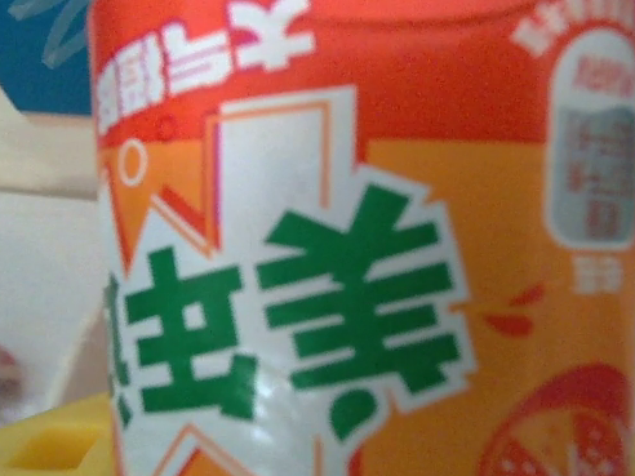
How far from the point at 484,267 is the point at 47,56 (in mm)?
459

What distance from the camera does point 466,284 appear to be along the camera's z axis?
0.175ft

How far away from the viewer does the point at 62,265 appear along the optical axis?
53.0cm

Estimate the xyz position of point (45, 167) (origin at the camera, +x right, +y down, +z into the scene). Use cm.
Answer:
(-29.9, -7.8, 54.8)

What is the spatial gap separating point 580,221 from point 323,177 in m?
0.030

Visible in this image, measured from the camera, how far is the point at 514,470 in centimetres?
5.4

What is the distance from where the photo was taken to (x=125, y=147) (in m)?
0.060

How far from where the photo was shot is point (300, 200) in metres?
0.053

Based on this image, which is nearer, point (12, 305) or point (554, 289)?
point (554, 289)

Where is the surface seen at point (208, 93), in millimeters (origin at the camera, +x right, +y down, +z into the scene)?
(-12, -16, 55)

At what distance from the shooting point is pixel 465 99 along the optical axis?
5.3 centimetres

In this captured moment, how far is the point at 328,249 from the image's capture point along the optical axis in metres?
0.053

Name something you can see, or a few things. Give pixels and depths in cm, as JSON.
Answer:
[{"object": "orange-labelled bottle", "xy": [365, 236], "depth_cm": 5.3}]

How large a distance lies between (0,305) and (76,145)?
18.0 cm

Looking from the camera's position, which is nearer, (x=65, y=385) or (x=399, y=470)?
(x=399, y=470)

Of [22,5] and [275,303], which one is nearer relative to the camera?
[275,303]

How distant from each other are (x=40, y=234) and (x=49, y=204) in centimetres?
4.1

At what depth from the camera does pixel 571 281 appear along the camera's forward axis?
2.26 inches
